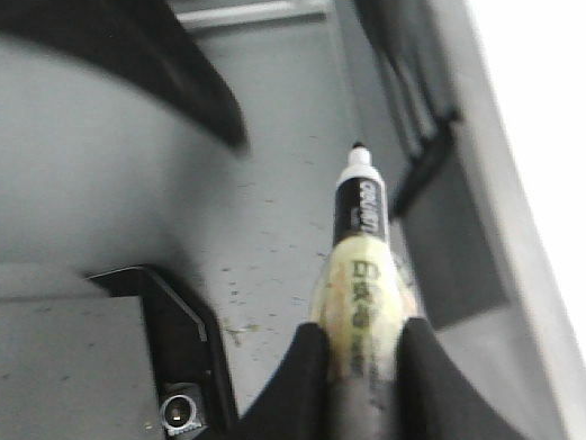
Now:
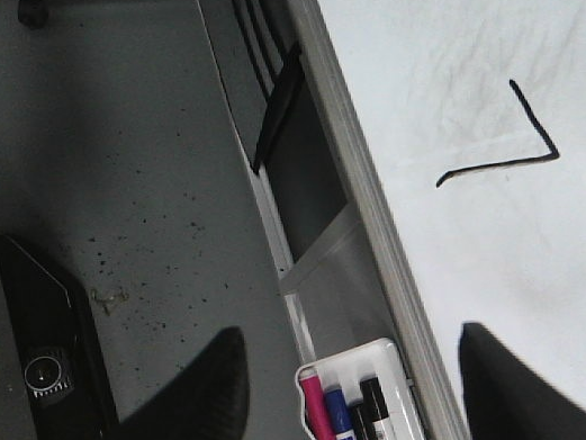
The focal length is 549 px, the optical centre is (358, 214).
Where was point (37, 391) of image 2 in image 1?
[173, 429]
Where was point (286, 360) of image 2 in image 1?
hidden
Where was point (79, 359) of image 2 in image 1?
[211, 394]
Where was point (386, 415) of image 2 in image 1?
out of view
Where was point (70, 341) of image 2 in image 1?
[203, 376]
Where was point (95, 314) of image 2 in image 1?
[226, 344]
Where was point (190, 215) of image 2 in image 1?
[317, 246]
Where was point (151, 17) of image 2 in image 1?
[285, 44]
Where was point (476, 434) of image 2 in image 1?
on the gripper
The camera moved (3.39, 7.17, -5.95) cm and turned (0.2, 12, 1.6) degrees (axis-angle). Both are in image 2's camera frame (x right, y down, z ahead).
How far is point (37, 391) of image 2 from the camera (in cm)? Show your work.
In image 1: (173, 429)
Lens distortion: small
Without the rotation = (173, 429) rotated by (-0.2, -12, -1.6) degrees = (40, 460)
Parallax in y = 460 - 391 = 69 px
Pixels from centre = 460 - 214 = 246 px
Depth = (focal length * move down - pixels from centre * move ahead) / parallax = (549 * 7.17 - 246 * (-5.95)) / 69 = (3936.33 - (-1463.7)) / 69 = 5400.03 / 69 = 78.3 cm
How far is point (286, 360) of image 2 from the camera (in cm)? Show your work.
In image 1: hidden, so can't triangulate
Depth by eye ≈ 109.1 cm
